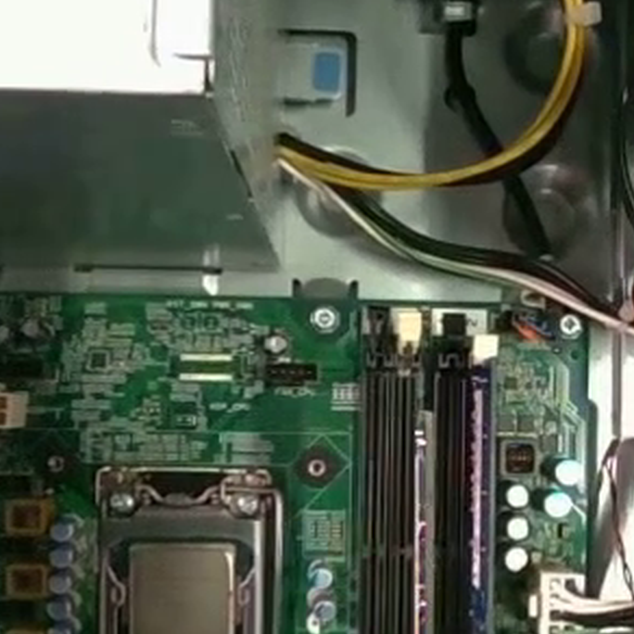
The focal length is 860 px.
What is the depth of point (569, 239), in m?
0.27
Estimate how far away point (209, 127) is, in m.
0.12
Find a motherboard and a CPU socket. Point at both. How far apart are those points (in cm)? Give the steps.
Motherboard: at (127, 554), depth ≈ 24.4 cm
CPU socket: at (189, 535), depth ≈ 24.4 cm
Difference in the image plane ≈ 1.9 cm
Depth difference = 24.4 - 24.4 = 0.0 cm
Distance = sqrt(difference in the image plane^2 + depth difference^2) = sqrt(1.9^2 + 0.0^2) = 1.9 cm
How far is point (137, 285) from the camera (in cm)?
25.5
